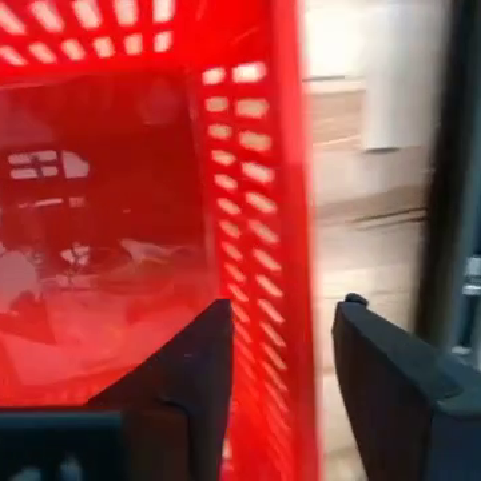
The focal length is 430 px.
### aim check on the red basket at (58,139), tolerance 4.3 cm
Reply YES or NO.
NO

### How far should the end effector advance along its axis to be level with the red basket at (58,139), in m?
about 0.025 m

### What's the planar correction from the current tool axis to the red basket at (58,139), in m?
left 0.062 m and up 0.040 m

